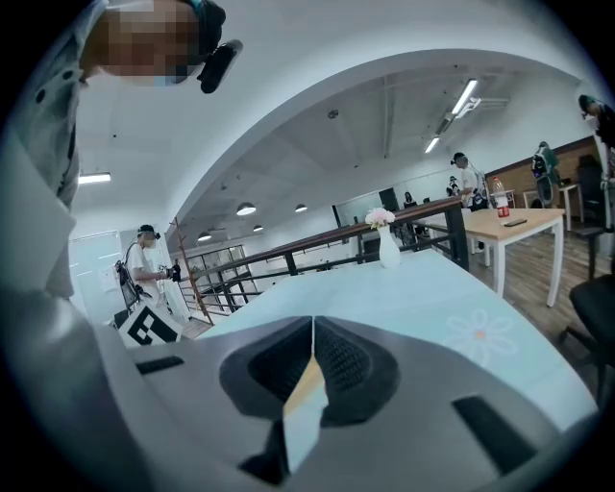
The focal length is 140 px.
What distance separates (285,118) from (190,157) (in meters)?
1.779

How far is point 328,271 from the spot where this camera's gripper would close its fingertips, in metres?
0.842

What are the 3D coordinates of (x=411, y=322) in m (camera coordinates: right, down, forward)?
(0.234, 0.187, 0.283)

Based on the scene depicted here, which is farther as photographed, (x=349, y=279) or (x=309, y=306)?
(x=349, y=279)

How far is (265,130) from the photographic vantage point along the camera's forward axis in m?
1.167

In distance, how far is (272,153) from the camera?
3711mm

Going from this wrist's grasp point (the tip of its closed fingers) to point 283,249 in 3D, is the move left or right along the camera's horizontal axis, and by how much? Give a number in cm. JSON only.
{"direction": "left", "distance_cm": 24.5}

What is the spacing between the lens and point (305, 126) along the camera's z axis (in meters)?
3.023

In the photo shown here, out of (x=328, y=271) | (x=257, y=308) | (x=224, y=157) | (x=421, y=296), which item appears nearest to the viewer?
(x=421, y=296)

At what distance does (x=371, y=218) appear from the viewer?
2.104ft

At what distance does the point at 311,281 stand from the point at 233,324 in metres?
0.474

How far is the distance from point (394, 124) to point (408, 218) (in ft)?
14.349

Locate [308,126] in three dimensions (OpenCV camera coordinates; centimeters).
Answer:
(-12.0, -296.4, 304.8)

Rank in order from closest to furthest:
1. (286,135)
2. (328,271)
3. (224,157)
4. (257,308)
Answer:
1. (257,308)
2. (328,271)
3. (224,157)
4. (286,135)

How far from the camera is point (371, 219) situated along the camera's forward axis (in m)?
0.642

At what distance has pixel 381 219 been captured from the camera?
0.605 meters

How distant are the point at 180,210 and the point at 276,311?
110.89 inches

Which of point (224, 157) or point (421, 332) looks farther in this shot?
point (224, 157)

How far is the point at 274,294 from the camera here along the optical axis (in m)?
0.776

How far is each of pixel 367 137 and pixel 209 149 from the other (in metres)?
4.593

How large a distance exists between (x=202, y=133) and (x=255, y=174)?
2821 millimetres

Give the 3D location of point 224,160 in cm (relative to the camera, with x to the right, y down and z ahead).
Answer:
(-103.4, -96.7, 138.8)

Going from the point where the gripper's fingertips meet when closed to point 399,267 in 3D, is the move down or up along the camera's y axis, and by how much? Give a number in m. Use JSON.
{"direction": "down", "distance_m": 0.056}

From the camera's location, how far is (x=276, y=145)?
344.1cm

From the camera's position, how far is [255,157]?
359.9 centimetres

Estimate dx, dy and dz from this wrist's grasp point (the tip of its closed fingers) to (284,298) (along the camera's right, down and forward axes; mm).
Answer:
(-135, 213, 575)

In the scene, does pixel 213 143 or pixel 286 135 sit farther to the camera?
pixel 286 135
